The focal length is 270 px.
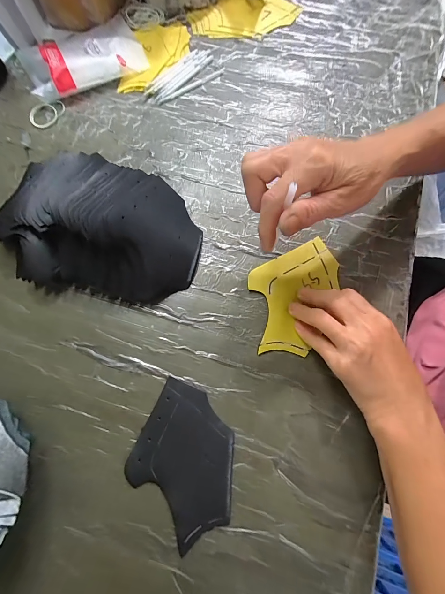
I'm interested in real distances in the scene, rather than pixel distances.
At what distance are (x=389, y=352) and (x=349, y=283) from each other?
0.099 m

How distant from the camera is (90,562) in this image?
0.240m

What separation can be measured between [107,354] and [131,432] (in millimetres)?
85

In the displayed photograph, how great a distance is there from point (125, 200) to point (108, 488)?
0.948 ft

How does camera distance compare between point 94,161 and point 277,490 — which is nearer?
point 277,490

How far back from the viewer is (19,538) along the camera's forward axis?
24.6cm

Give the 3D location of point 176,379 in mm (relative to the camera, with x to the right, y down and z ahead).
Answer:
(-49, 88, 285)

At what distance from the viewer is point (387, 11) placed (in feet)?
1.403

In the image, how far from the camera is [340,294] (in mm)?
259

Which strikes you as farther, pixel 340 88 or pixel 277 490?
pixel 340 88

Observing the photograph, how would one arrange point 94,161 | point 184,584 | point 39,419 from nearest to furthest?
1. point 184,584
2. point 39,419
3. point 94,161

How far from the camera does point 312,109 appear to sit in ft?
1.248

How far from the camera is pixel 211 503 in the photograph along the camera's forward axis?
0.251m

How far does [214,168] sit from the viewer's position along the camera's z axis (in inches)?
14.32

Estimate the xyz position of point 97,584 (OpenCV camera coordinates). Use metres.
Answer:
(-0.110, 0.252, 0.235)

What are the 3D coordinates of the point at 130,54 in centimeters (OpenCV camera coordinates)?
(-13.7, -36.2, 40.0)

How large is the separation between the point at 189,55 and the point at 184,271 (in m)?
0.358

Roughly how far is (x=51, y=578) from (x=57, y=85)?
57.8 cm

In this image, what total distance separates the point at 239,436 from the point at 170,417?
0.073m

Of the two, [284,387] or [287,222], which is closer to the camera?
[287,222]

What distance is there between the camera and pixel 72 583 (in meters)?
0.236

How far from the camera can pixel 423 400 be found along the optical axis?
0.724ft

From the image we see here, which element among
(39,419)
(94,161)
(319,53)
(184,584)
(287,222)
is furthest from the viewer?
(319,53)
